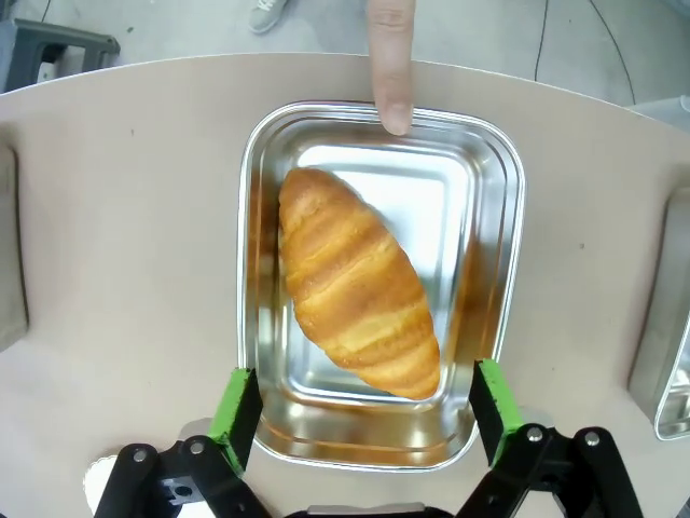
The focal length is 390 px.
<question>Measured side to side, is the bread larger than 35 mm?
1: Yes
2: No</question>
<answer>1</answer>
<question>Can you tell me which is farther away, the beige counter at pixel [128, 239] or the bread?
1: the bread
2: the beige counter</question>
<answer>2</answer>
<question>Before I go further, how long is the bread?
1: 270 mm
2: 77 mm
3: 41 mm
4: 144 mm</question>
<answer>4</answer>
